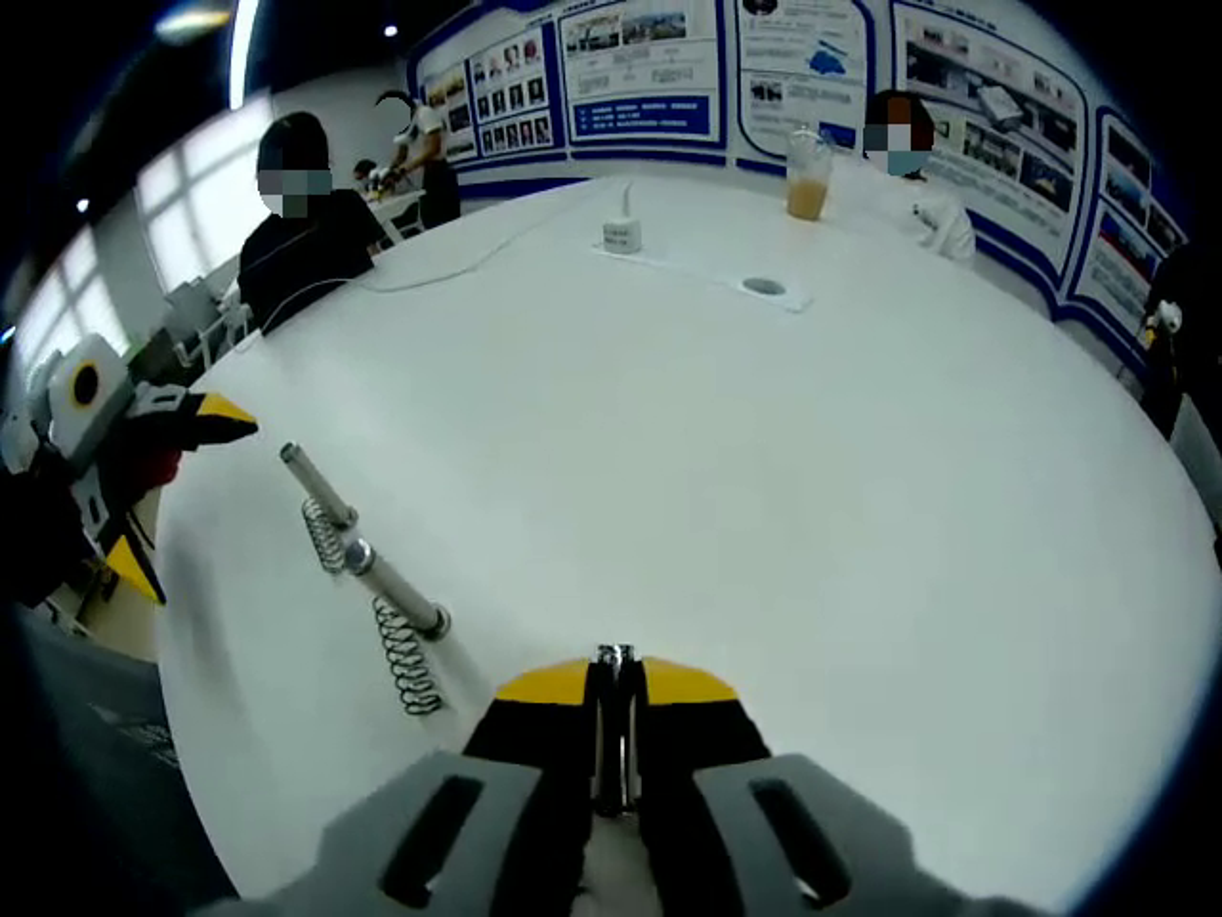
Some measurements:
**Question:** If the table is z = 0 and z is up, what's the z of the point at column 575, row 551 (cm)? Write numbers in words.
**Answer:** Zero centimetres

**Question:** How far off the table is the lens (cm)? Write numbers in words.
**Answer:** Fifteen centimetres

